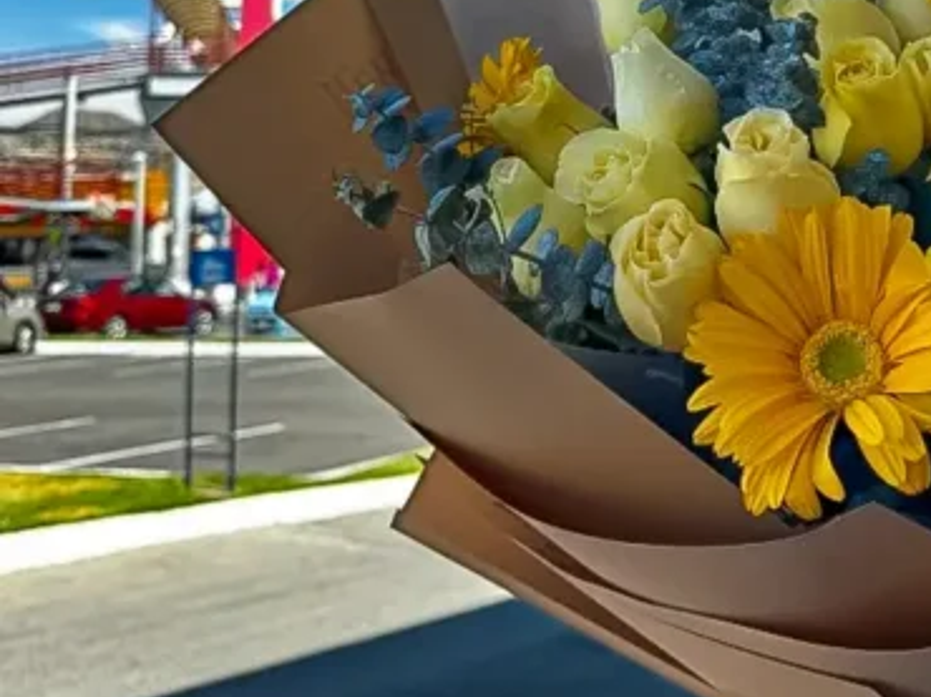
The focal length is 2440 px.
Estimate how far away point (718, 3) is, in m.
0.927
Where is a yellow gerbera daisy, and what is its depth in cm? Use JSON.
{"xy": [826, 356], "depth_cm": 84.9}
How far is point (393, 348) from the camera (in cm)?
87.7
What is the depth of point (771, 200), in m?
0.862
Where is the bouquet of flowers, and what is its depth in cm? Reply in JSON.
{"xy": [849, 184], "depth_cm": 88.3}
